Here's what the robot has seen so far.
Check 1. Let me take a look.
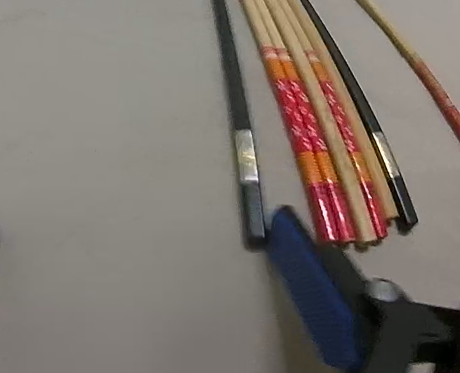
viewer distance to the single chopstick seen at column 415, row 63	19cm
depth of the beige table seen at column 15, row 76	13cm
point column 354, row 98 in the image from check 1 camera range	16cm
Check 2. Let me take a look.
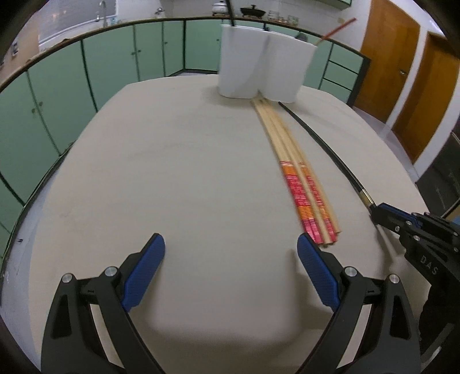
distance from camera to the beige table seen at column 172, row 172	16cm
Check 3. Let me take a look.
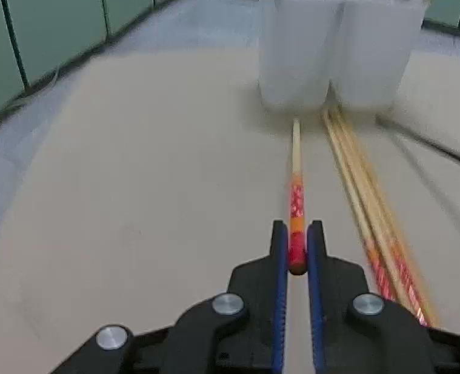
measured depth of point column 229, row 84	39cm
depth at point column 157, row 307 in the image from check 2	9cm
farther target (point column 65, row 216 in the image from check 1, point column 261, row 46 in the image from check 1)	point column 261, row 46 in the image from check 1
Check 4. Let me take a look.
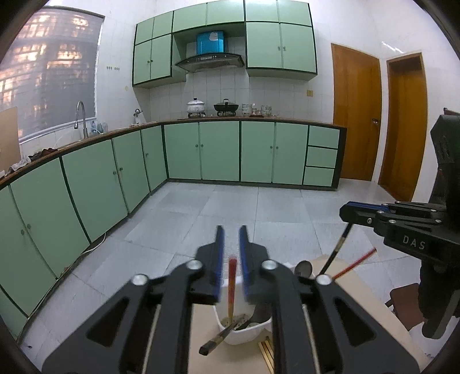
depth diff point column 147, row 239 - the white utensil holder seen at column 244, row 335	102cm
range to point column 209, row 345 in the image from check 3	7cm
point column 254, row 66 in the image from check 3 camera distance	42cm
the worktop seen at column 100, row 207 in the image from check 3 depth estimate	28cm
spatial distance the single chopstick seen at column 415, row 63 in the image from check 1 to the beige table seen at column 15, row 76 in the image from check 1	20cm
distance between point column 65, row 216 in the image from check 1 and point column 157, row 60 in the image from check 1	8cm
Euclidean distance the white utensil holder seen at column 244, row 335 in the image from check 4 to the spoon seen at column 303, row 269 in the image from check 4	13cm
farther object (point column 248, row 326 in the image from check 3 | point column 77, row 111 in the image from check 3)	point column 77, row 111 in the image from check 3
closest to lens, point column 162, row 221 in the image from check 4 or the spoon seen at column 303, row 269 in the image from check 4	the spoon seen at column 303, row 269 in the image from check 4
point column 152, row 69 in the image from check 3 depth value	42cm
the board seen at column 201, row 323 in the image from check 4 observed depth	25cm
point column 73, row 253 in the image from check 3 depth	25cm
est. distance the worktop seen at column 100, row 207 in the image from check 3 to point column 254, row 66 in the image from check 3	25cm
